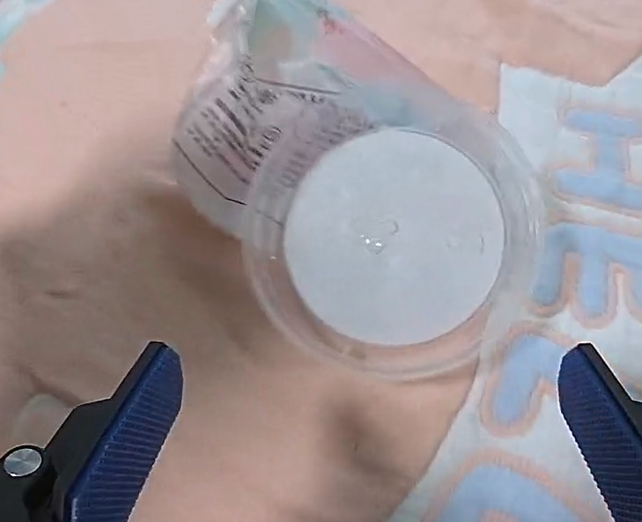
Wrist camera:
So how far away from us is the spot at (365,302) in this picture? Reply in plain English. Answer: The camera sees the spot at (365,302) at a depth of 181 mm.
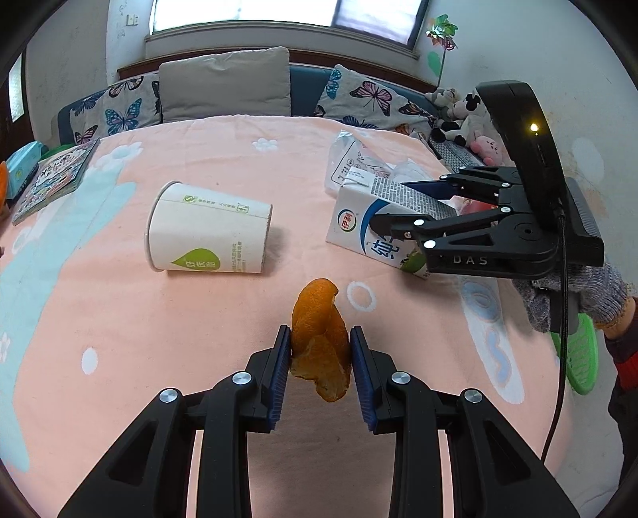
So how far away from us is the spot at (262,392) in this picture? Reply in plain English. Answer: The camera sees the spot at (262,392) at a depth of 72 mm.
